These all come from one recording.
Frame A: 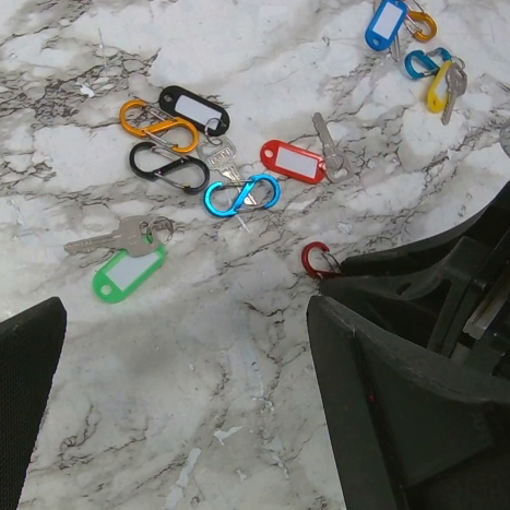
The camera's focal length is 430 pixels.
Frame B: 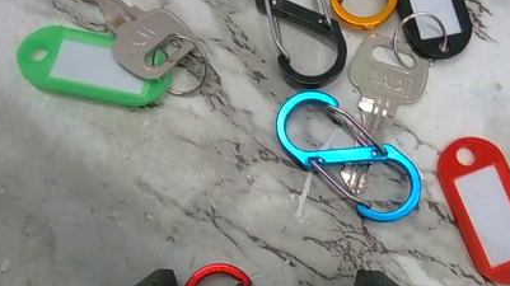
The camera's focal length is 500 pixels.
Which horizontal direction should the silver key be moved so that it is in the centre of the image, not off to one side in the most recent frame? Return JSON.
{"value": "right"}
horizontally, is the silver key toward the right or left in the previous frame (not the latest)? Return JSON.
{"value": "left"}
